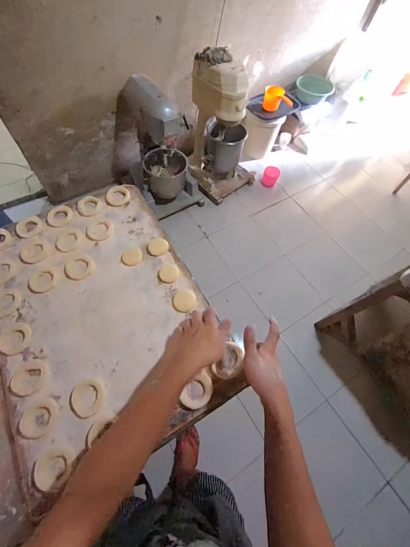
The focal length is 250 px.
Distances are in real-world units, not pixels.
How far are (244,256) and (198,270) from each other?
32.5 cm

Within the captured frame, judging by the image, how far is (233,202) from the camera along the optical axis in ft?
6.12

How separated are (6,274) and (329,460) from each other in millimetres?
1723

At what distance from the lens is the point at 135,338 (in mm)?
524

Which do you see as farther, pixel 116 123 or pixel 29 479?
pixel 116 123

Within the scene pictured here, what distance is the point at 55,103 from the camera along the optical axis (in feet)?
4.32

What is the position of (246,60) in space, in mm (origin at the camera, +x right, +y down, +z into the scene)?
(281, -1465, 1698)

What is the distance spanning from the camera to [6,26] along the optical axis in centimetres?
101.5

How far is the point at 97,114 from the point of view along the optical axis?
1471 mm

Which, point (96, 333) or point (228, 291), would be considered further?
point (228, 291)

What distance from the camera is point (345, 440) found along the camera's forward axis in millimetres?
1362

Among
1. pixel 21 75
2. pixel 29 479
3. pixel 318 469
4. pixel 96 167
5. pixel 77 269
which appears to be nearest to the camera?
pixel 29 479

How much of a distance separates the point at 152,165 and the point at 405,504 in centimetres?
216.8

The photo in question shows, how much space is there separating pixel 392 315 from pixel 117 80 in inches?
75.43

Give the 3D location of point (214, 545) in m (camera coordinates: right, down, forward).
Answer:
(0.011, 0.380, 0.364)

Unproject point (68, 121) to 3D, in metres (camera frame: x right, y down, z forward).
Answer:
(-0.804, -0.893, 1.415)

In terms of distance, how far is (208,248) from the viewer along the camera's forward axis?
172.0 centimetres

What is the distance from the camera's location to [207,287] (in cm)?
170.8

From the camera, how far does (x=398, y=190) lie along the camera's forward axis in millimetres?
2074

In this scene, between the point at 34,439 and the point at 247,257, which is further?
the point at 247,257

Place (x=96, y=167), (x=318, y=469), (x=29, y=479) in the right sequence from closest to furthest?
(x=29, y=479) → (x=318, y=469) → (x=96, y=167)

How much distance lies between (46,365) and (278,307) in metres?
1.38

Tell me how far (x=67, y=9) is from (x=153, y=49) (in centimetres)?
44.9
